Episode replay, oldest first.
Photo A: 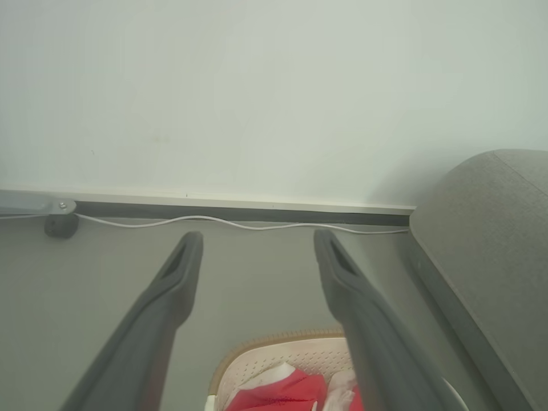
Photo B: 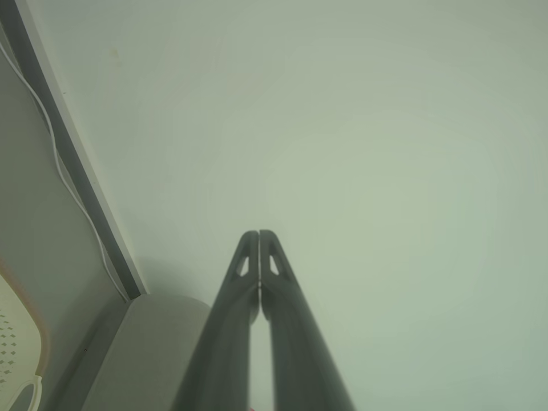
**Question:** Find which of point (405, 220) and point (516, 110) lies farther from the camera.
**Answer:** Point (405, 220).

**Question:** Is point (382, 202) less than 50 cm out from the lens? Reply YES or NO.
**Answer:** NO.

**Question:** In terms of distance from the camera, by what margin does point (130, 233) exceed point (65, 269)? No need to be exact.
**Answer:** 14 cm.

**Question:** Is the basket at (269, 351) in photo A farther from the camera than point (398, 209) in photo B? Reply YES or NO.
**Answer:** NO.

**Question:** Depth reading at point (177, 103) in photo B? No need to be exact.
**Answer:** 59 cm.

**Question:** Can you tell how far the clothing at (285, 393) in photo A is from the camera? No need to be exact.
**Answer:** 35 cm.

